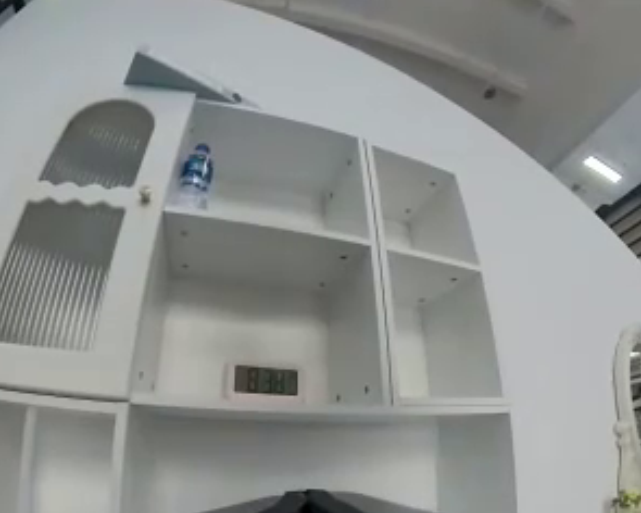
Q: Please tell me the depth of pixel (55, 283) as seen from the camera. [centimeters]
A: About 39.4 centimeters
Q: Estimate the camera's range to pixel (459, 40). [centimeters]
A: About 388.2 centimeters
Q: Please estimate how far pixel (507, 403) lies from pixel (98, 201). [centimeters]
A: About 83.5 centimeters
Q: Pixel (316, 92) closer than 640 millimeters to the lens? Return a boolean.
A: False
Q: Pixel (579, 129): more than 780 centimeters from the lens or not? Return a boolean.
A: False
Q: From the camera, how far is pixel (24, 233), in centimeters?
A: About 41.2 centimeters
